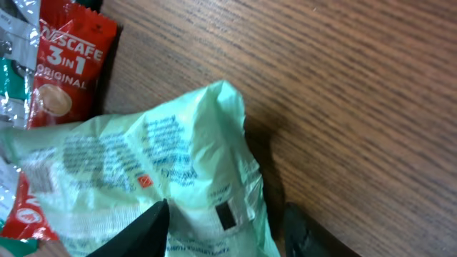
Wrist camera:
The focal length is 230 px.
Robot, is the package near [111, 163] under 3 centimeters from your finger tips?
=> nope
